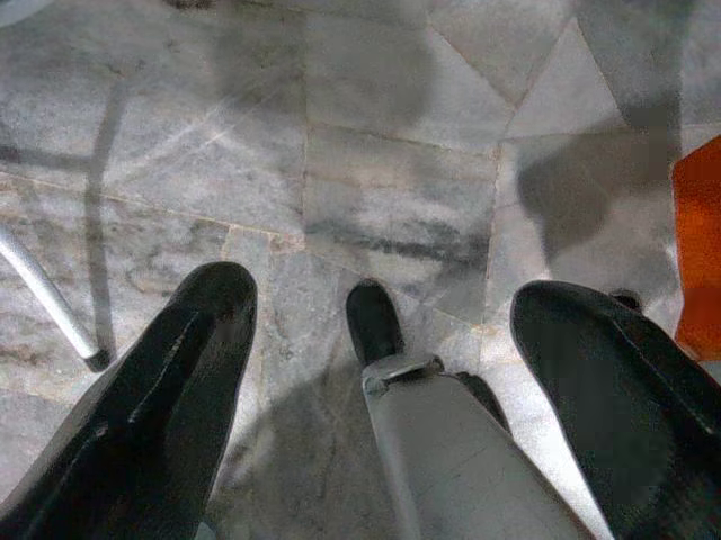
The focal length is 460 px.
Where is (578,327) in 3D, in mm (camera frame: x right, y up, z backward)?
(37, -11, -80)

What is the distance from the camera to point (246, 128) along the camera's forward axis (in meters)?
0.651

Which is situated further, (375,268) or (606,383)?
(375,268)

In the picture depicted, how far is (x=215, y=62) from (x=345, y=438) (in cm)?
54.9

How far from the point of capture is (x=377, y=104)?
2.136 ft

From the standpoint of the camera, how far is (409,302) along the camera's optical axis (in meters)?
0.657

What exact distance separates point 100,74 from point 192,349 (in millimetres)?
724

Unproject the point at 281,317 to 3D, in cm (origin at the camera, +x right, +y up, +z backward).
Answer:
(-12.0, -7.1, -65.1)

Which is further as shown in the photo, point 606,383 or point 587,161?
point 587,161

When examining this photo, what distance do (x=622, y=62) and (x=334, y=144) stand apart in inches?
17.04

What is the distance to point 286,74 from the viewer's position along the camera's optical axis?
0.640 m

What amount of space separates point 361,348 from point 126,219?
38.6 centimetres

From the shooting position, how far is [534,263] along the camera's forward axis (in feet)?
2.141

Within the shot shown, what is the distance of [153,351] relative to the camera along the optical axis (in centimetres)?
6.7

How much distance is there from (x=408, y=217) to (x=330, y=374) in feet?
0.813

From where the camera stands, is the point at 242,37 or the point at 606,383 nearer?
the point at 606,383

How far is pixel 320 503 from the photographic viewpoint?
2.107 feet

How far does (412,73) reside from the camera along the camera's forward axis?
0.651 meters

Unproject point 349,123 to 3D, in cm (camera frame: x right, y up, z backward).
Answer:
(-2.3, 20.7, -65.2)

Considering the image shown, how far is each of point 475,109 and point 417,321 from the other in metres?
0.315

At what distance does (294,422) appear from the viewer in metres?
0.645
